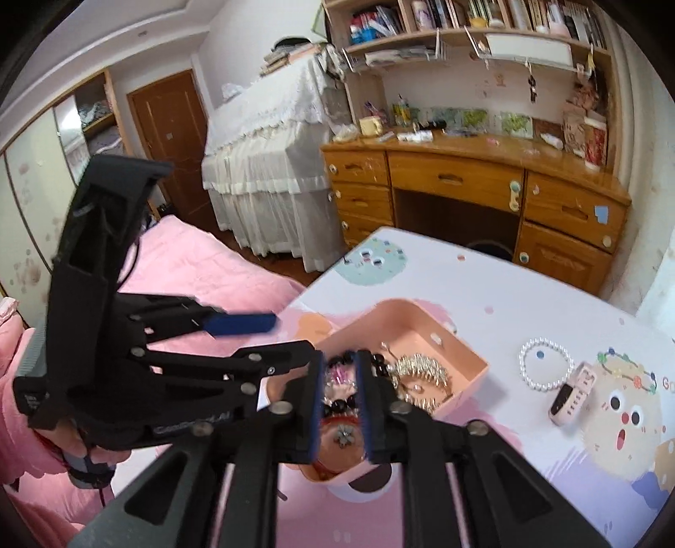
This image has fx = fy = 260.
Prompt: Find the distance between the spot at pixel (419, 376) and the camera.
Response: 9 in

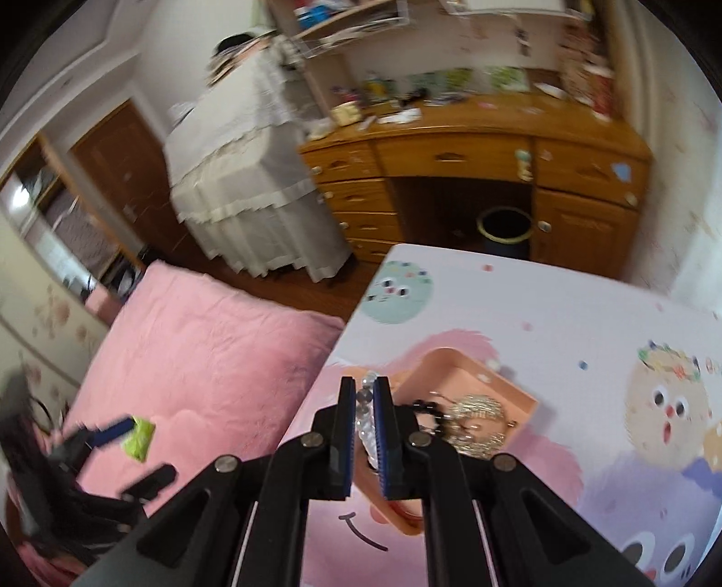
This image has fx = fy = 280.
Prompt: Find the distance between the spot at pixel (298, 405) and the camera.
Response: 23 in

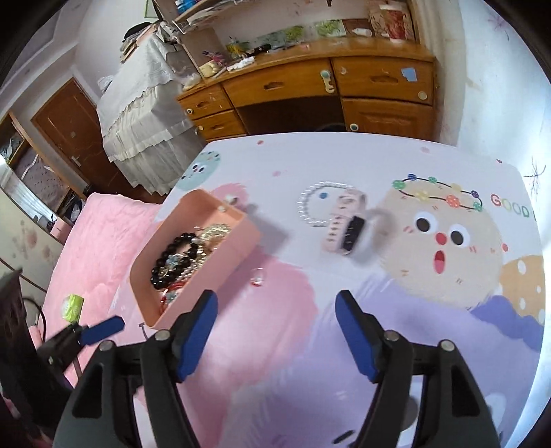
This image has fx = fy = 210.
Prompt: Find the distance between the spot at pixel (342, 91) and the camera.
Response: 23 in

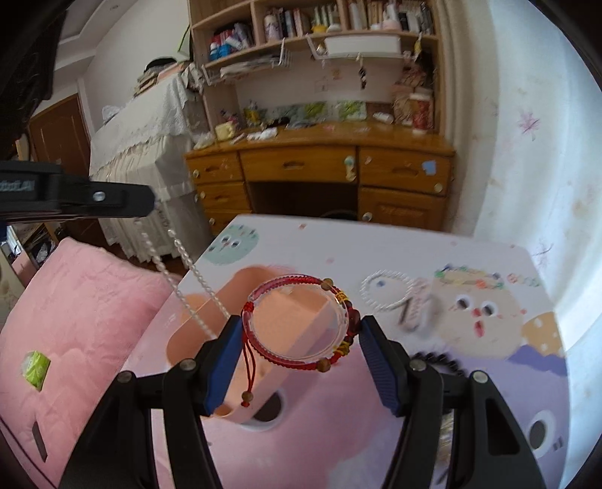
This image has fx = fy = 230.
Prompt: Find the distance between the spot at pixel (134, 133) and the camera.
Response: 39 in

